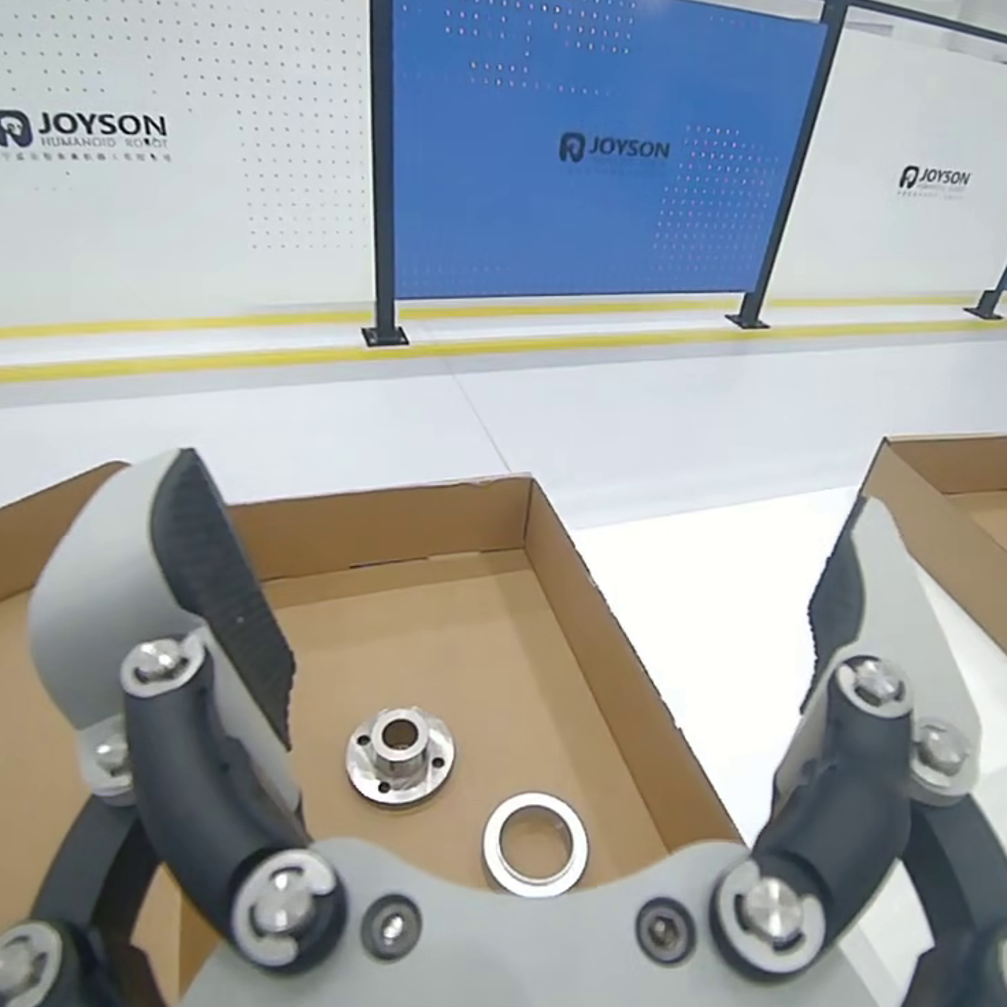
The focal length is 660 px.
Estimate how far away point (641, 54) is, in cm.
188.1
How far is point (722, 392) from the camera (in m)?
2.195
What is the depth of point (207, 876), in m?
0.068
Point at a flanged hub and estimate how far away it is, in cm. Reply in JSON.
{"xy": [403, 759], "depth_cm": 33.2}
